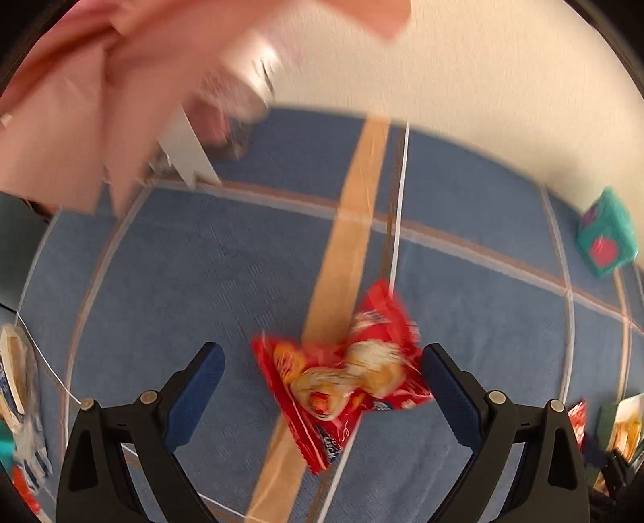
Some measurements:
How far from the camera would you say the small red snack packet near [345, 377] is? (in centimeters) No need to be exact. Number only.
9
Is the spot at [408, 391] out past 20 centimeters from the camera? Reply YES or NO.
NO
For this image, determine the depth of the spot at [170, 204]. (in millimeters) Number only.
186
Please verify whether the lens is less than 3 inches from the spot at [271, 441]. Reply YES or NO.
NO
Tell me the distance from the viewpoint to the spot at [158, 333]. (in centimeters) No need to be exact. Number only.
14
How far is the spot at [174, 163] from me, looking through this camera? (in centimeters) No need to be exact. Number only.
14
